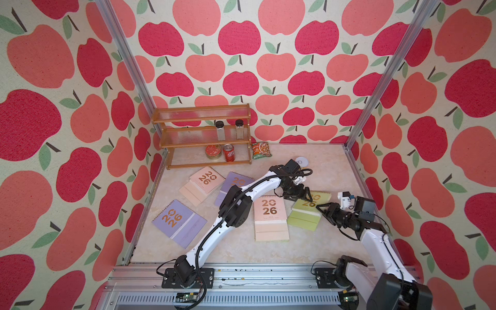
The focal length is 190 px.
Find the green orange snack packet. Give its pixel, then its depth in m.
(260, 149), 1.168 m
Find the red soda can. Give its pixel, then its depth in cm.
(229, 151), 104.8 cm
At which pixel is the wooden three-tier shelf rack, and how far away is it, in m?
(198, 136), 1.184 m
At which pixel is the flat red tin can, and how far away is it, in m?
(212, 151), 1.130 m
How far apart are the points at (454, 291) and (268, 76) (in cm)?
108.0
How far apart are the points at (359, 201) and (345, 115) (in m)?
0.60
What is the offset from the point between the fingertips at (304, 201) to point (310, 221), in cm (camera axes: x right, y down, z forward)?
-0.2, 6.3, -9.9
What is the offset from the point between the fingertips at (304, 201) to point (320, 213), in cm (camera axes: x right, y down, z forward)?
3.2, 2.5, -12.0
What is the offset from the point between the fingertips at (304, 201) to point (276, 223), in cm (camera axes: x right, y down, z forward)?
-14.6, 9.1, -5.2
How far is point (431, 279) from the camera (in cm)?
70.5
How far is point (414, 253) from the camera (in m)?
0.77
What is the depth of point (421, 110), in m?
0.73
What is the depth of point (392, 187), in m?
0.89
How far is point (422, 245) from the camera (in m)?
0.73
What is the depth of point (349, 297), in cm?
73.4
